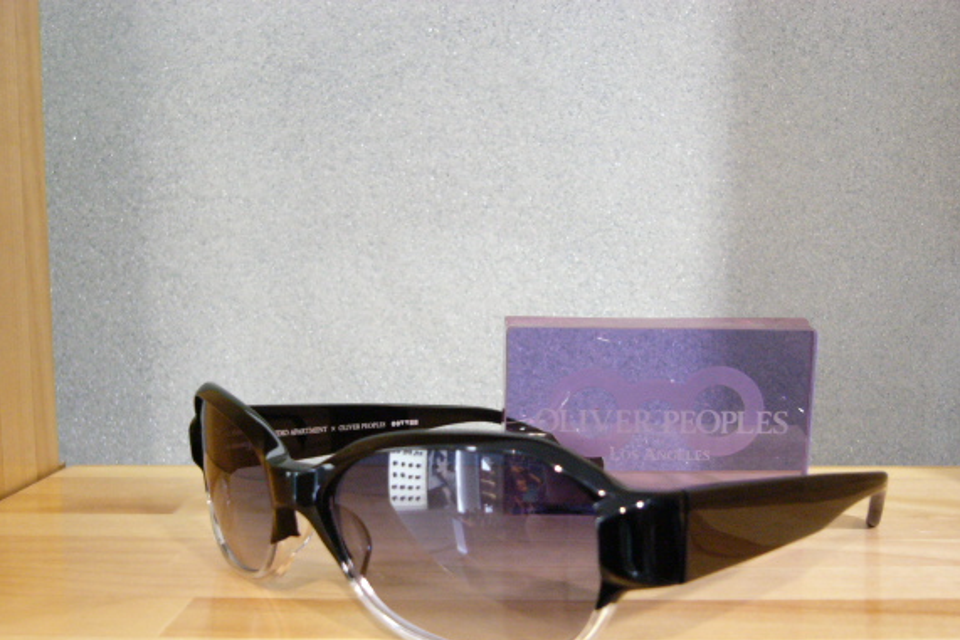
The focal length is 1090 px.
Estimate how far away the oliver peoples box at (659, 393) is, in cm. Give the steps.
Endpoints: (503, 402), (814, 402)
Real size: about 9.3 cm
Size in pixels = 814 - 503 = 311 px
Distance from the camera = focal length * real size / size in pixels = 1090 * 9.3 / 311 = 32.6 cm
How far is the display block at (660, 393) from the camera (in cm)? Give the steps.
Endpoints: (505, 400), (812, 404)
Real size: about 9.2 cm
Size in pixels = sqrt((812 - 505)^2 + (404 - 400)^2) = 307 px
Distance from the camera = focal length * real size / size in pixels = 1090 * 9.2 / 307 = 32.7 cm
